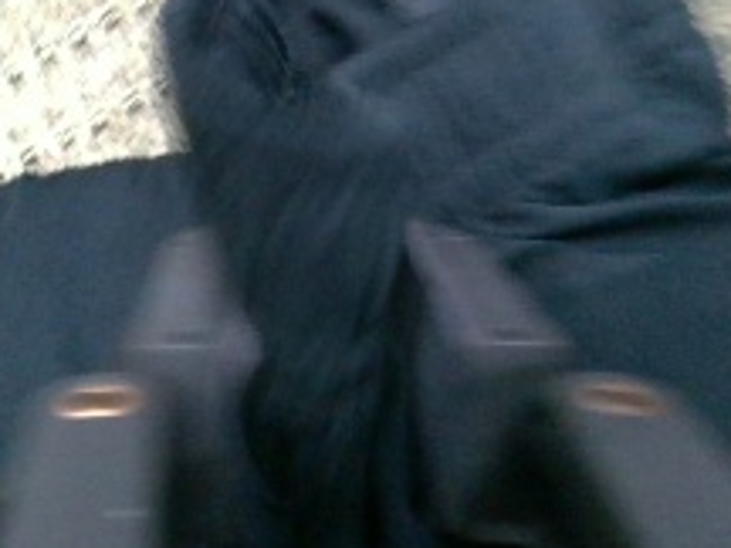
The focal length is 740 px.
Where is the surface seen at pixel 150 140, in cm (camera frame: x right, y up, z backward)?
(-5.5, 3.4, -18.2)

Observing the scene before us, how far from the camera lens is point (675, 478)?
0.067 meters

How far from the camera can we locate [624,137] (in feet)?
0.541

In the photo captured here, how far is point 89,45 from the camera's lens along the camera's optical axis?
184 millimetres

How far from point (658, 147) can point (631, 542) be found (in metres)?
0.123

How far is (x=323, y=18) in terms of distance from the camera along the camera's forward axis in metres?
0.173

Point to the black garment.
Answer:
(580,120)

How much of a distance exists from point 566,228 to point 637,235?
0.014m

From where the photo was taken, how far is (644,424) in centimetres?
7.3

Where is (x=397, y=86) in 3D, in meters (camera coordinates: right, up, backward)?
(0.007, 0.041, -0.162)

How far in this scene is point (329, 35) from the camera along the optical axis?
0.172m

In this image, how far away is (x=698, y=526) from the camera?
0.202ft

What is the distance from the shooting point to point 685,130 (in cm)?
17.0
